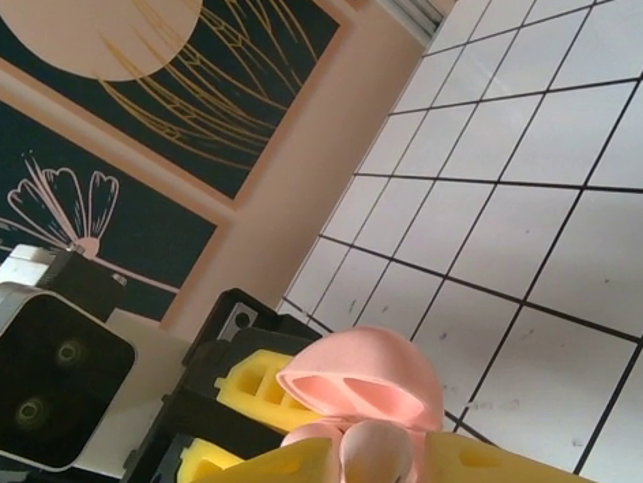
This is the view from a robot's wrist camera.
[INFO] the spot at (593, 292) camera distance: 13.5 inches
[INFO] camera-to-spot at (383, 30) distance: 33.1 inches
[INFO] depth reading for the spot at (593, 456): 11.3 inches
